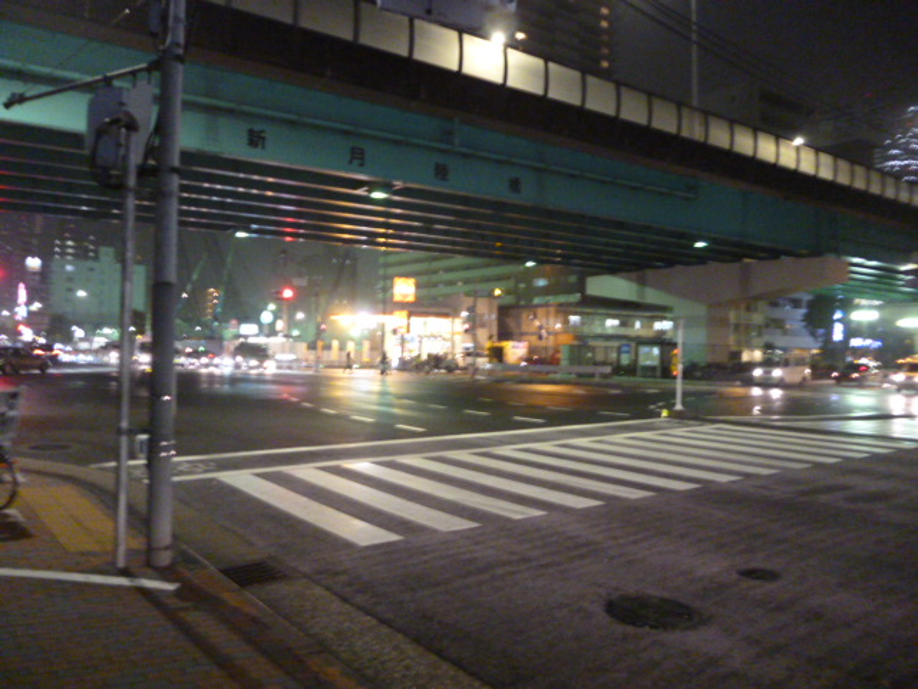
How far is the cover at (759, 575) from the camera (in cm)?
611.5
